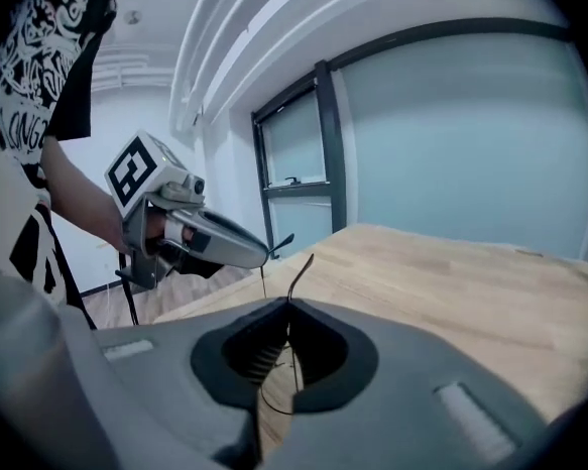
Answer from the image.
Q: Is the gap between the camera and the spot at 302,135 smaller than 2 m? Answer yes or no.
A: yes
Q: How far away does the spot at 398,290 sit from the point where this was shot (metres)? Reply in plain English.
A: I'd estimate 0.24 m.
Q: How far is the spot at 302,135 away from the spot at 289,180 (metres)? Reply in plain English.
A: Straight line: 0.40 m.
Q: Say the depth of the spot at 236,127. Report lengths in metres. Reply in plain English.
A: 1.29 m, roughly.
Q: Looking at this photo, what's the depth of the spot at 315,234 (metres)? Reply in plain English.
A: Around 1.33 m.
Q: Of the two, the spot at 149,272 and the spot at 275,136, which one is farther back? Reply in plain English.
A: The spot at 275,136, by depth.
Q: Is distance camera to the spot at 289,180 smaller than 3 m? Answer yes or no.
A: yes
